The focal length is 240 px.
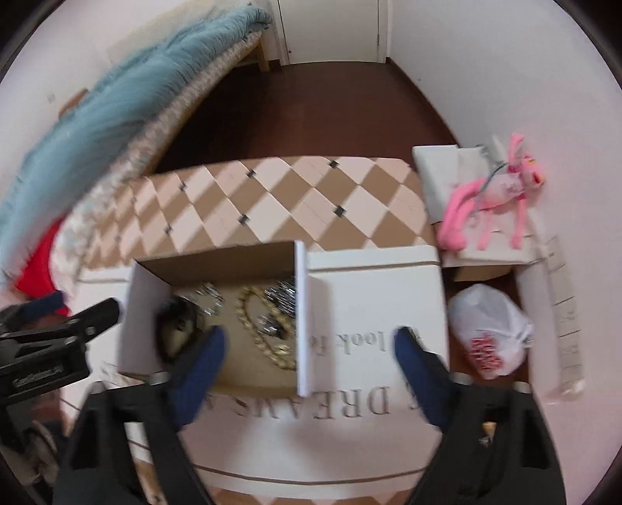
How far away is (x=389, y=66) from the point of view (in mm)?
1474

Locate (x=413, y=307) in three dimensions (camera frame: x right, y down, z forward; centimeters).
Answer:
(10.8, 4.5, 23.0)

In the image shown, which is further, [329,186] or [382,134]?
[382,134]

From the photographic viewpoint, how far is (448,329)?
0.63m

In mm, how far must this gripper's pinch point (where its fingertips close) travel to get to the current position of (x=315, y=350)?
105

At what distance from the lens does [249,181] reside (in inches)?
12.79

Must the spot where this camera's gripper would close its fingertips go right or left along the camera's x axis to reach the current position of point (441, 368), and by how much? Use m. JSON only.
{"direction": "right", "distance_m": 0.050}

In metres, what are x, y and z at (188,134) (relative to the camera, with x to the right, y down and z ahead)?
(-0.743, -0.798, 1.188)

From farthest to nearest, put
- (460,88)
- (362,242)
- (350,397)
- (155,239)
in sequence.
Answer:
1. (460,88)
2. (155,239)
3. (362,242)
4. (350,397)

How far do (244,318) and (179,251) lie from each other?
0.14 metres

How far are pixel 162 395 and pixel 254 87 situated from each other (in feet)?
6.33

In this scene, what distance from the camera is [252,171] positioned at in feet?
1.09

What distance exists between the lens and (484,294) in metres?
0.54

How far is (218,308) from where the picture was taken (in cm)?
24.7

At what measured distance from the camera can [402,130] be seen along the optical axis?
1034 mm

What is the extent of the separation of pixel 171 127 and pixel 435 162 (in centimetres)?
82.0

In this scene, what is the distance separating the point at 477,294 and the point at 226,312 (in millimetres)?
650

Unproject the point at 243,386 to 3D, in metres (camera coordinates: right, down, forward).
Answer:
(-0.063, 0.119, 0.206)

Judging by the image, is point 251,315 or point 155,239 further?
point 155,239

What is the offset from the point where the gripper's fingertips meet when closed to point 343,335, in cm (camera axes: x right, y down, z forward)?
(3.3, 3.3, 9.7)

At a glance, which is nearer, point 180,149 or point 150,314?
point 150,314

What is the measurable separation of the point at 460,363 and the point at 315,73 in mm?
2028

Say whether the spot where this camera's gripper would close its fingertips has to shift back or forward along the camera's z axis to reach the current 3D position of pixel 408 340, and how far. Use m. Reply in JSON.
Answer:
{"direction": "back", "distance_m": 0.033}

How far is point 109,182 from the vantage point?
39.2cm

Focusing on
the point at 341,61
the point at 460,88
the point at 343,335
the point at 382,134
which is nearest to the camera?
the point at 343,335

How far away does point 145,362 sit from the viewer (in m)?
0.19

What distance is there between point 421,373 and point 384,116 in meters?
1.38
